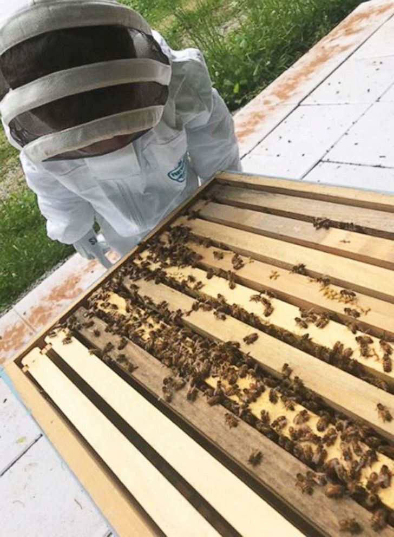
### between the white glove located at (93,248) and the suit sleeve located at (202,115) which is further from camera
The white glove.

